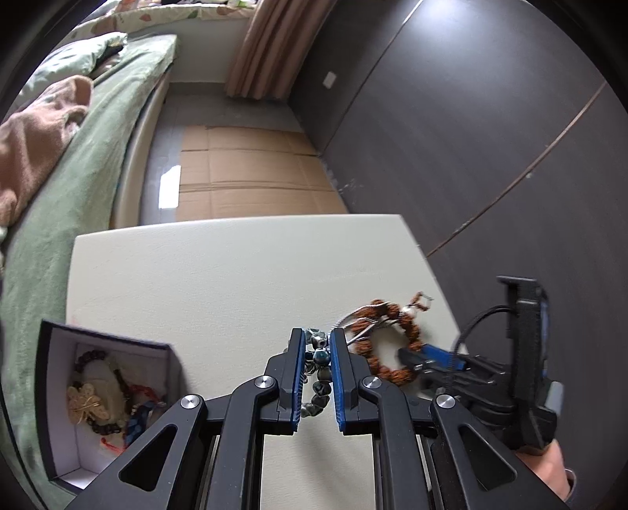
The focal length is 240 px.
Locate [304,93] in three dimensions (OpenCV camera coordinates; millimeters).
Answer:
(-67, -1094, 1181)

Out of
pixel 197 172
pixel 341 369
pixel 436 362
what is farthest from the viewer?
pixel 197 172

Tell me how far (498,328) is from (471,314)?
97mm

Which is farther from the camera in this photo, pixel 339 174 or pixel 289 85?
pixel 289 85

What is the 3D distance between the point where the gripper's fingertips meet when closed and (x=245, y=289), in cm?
10.6

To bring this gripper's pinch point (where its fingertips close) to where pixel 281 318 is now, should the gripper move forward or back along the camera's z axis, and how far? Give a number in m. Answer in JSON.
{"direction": "forward", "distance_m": 0.084}

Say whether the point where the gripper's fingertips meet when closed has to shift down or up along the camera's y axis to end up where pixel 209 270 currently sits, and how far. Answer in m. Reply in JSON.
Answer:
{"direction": "up", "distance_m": 0.037}

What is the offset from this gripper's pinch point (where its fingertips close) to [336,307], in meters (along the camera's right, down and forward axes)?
(0.022, 0.000, 0.112)

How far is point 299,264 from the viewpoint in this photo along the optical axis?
25.0 cm

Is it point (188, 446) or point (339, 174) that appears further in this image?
point (339, 174)

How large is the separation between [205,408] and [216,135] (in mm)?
1225

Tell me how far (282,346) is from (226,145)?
3.482 feet

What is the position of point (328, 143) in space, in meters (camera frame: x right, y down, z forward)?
(0.062, -0.637, 1.071)

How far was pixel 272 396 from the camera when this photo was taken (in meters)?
0.077

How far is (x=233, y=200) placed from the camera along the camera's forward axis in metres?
0.815

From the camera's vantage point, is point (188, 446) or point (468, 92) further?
point (468, 92)

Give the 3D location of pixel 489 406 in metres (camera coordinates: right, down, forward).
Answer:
(0.113, 0.086, 0.109)

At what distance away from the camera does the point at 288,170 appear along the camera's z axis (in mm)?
1012

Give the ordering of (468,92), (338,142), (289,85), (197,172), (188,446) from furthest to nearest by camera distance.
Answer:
(289,85), (338,142), (197,172), (468,92), (188,446)

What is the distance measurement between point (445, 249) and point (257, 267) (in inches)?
24.08

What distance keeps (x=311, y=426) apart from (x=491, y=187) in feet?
2.160

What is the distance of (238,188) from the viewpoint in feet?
2.793

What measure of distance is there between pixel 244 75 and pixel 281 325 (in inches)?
58.22

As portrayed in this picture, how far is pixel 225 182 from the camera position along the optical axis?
842 mm

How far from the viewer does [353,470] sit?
0.535ft

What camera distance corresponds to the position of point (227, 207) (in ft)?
2.601

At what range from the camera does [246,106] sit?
118.5cm
